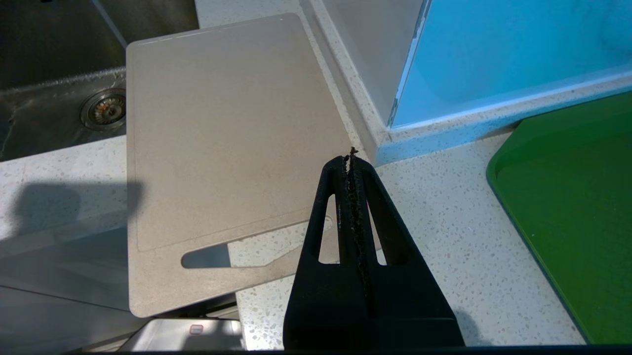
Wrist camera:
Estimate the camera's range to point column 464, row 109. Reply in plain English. The camera is 0.332 metres from point column 464, row 109.
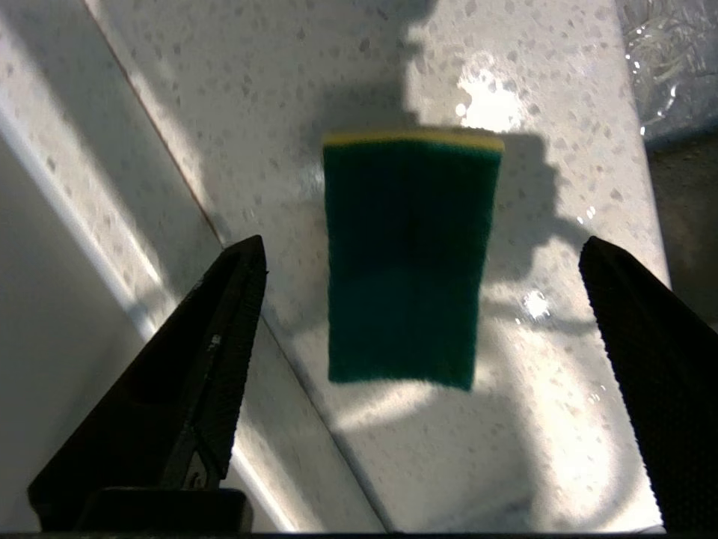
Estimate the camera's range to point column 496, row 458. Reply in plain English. The camera is 0.225 metres from point column 496, row 458.
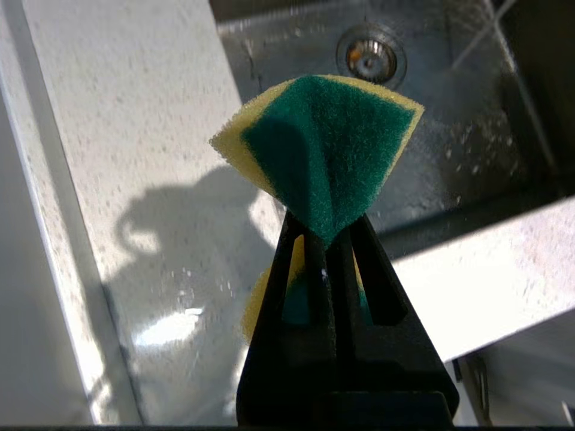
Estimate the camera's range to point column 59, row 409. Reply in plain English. The camera is 0.229 metres from point column 59, row 409.
